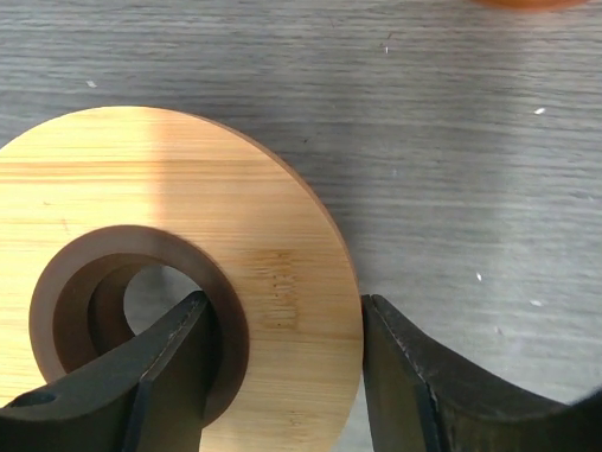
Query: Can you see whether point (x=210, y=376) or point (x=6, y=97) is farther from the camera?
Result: point (x=6, y=97)
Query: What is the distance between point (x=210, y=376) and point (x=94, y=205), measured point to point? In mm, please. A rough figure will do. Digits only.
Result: 54
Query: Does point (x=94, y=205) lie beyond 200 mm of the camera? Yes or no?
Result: no
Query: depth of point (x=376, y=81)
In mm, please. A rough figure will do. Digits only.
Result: 173
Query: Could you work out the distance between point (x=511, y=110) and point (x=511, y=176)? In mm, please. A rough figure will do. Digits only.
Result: 21
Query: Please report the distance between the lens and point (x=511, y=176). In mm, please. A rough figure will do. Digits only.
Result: 171
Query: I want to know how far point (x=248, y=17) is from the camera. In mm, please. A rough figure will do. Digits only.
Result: 176
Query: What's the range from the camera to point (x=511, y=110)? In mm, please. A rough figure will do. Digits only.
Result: 169
